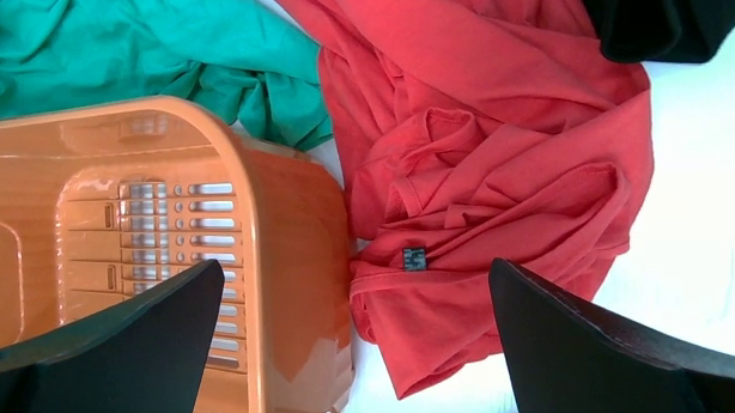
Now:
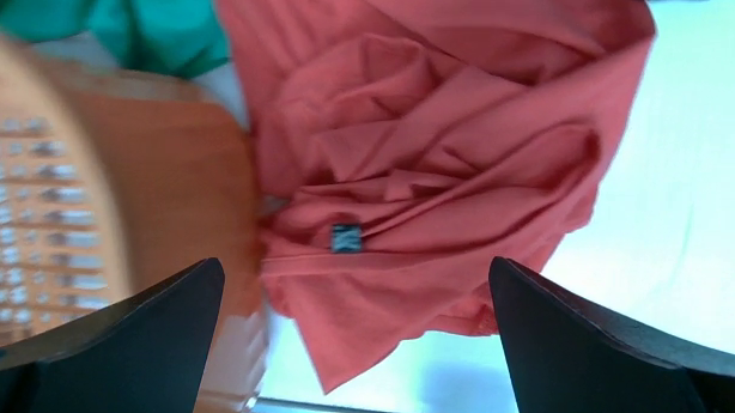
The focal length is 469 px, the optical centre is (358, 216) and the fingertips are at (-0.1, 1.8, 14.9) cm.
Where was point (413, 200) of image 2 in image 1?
[466, 227]
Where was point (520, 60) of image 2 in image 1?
[548, 119]
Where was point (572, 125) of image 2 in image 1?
[593, 163]
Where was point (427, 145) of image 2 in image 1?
[476, 184]
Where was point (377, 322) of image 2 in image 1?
[441, 331]
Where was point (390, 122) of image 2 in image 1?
[448, 169]
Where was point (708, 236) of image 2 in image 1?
out of view
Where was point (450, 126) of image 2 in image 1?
[492, 168]
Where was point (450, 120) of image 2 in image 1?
[492, 163]
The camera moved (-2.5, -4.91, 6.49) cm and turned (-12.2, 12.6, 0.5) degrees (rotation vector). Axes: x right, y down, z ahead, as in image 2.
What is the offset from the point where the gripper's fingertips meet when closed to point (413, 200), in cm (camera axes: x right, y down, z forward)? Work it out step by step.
In image 1: (466, 227)
Lens distortion: small
Corrected for the turn = (466, 227) rotated by (12.2, -12.6, -0.5) degrees = (361, 126)
Shift in y = 126 - 200 = -74 px
Pixels from centre = 126 - 216 = -90 px
Depth = (focal length * move down - pixels from centre * move ahead) / shift = (469 * (-4.91) - (-90) * 6.49) / (-74) = (-2302.79 - (-584.1)) / (-74) = -1718.69 / (-74) = 23.2 cm
Right of the camera = (x - centre x) * depth / focal length = (413 - 358) * 23.2 / 469 = 2.7 cm
Down from the camera = (y - centre y) * depth / focal length = (200 - 216) * 23.2 / 469 = -0.8 cm
Offset = (right, down, depth) - fingertips = (2.7, -0.8, 23.2) - (-0.1, 1.8, 14.9) = (2.8, -2.6, 8.3) cm
Would closing now pinch that exact spot? no
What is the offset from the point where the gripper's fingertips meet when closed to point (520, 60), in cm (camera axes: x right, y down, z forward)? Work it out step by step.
In image 1: (548, 119)
Lens distortion: small
Corrected for the turn = (548, 119) rotated by (12.2, -12.6, -0.5) degrees = (443, 17)
Shift in x = 443 - 520 = -77 px
Pixels from centre = 443 - 358 = 85 px
Depth = (focal length * move right - pixels from centre * move ahead) / shift = (469 * (-2.5) - 85 * 6.49) / (-77) = (-1172.5 - 551.65) / (-77) = -1724.15 / (-77) = 22.4 cm
Right of the camera = (x - centre x) * depth / focal length = (520 - 358) * 22.4 / 469 = 7.7 cm
Down from the camera = (y - centre y) * depth / focal length = (60 - 216) * 22.4 / 469 = -7.5 cm
Offset = (right, down, depth) - fingertips = (7.7, -7.5, 22.4) - (-0.1, 1.8, 14.9) = (7.8, -9.3, 7.5) cm
Would closing now pinch that exact spot? no
